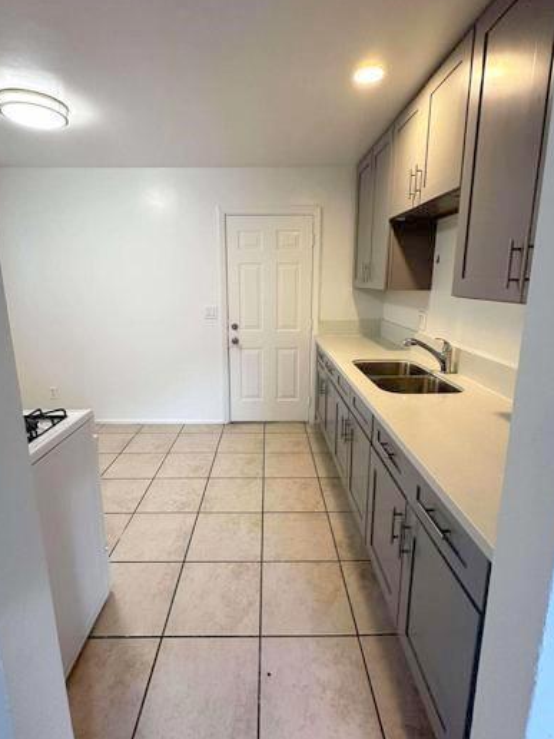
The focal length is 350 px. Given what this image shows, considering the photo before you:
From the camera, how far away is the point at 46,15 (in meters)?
1.25

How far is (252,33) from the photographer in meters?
1.38

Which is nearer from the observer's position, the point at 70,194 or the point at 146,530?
the point at 146,530

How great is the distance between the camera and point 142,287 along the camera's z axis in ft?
11.0

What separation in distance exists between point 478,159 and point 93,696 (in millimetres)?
2433

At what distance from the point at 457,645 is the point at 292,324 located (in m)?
2.78

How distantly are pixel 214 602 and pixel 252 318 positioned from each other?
236 cm

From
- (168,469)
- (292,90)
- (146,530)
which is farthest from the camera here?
(168,469)

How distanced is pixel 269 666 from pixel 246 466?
1528 millimetres

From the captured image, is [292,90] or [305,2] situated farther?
[292,90]

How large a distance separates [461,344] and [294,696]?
184cm

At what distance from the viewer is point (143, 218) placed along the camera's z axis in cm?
320

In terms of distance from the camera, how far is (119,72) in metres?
1.63

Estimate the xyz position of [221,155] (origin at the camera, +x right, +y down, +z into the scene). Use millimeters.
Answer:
(-465, -1774, 2799)

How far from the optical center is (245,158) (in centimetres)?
286

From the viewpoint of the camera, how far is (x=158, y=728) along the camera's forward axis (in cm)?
124

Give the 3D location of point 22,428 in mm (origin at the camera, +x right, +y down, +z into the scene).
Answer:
(-487, 110, 665)

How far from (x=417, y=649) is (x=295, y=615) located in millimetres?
578

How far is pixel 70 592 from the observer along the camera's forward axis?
1399 mm

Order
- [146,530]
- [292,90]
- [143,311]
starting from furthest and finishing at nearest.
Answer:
[143,311] > [146,530] > [292,90]

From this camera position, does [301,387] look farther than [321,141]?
Yes

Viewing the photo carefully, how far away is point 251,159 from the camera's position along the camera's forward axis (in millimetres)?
2899

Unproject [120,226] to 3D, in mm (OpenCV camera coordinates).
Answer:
(-1477, -1354, 3211)
